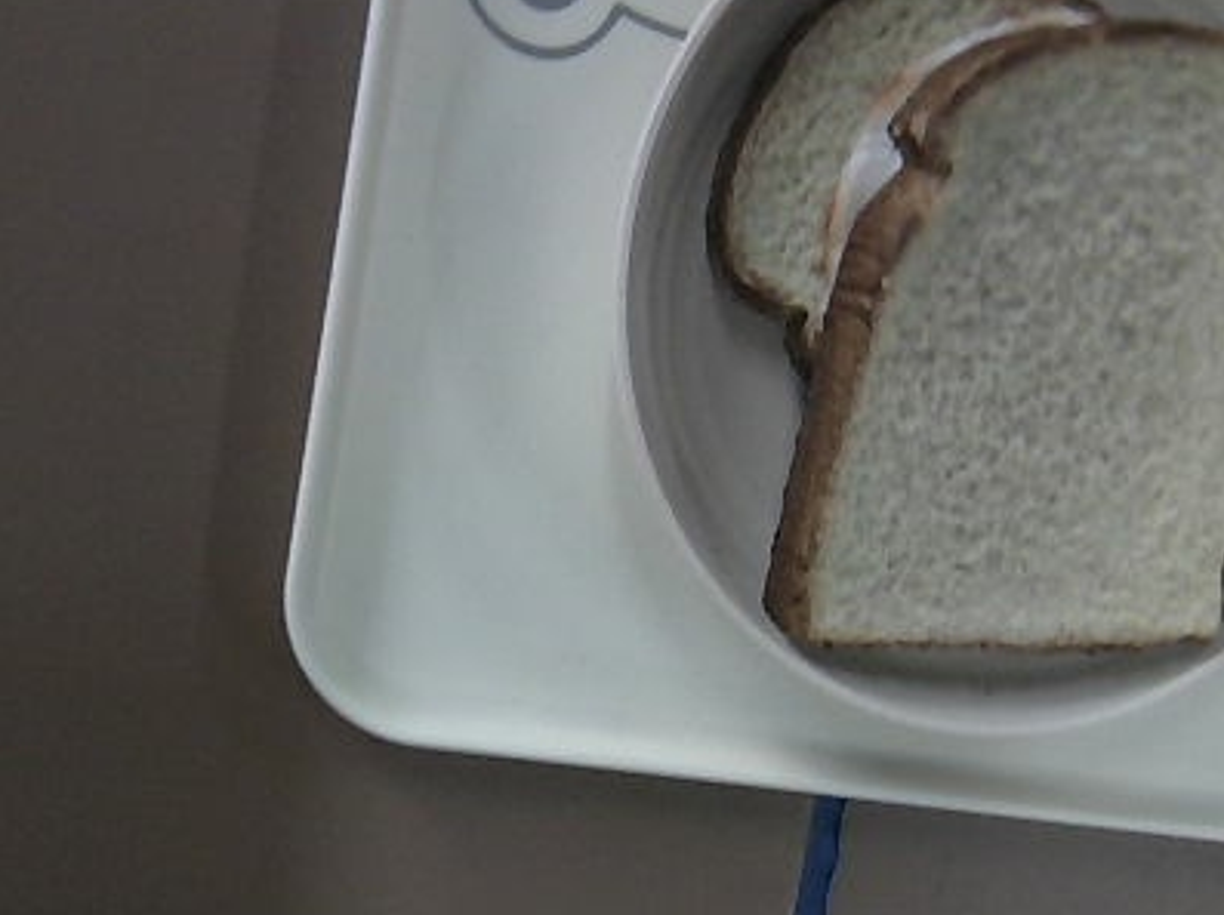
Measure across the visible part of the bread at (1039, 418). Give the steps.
Real size ≈ 13.1 cm
Edge pixels: (973, 644), (1155, 26)
Size in pixels = sqrt((1155 - 973)^2 + (644 - 26)^2) = 644 px
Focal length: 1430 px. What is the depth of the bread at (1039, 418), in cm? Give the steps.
Depth = focal length * real size / size in pixels = 1430 * 13.1 / 644 = 29.1 cm
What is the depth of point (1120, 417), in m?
0.311
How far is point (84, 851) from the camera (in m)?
0.321
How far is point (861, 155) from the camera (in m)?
0.297
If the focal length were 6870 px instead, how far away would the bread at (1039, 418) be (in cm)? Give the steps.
Depth = focal length * real size / size in pixels = 6870 * 13.1 / 644 = 139.7 cm
